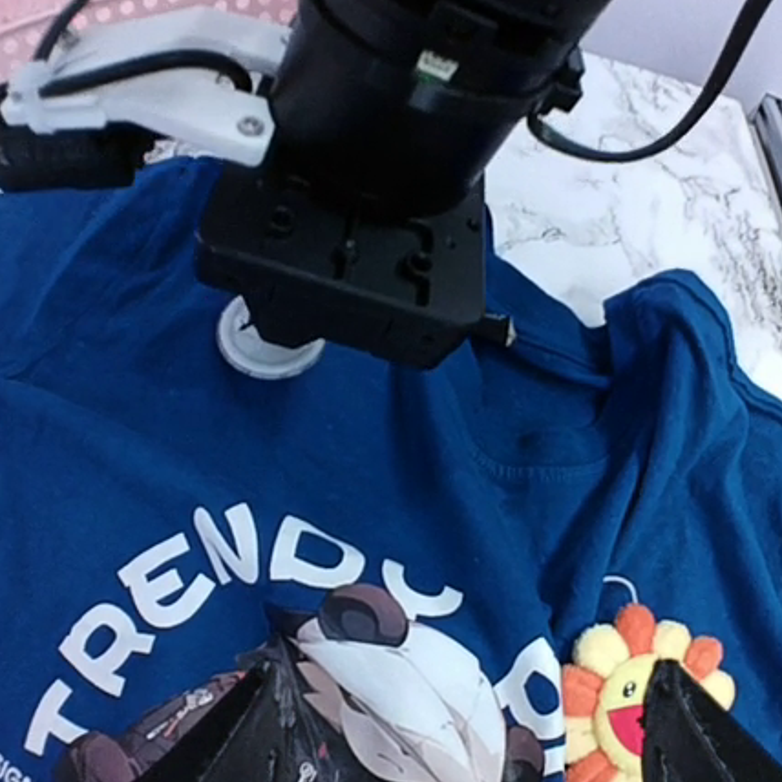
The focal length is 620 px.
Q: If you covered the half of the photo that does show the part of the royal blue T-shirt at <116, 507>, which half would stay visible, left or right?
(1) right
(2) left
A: (1)
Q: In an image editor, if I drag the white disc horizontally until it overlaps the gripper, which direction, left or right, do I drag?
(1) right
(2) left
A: (1)
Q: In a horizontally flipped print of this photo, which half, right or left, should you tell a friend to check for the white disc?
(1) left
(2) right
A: (2)
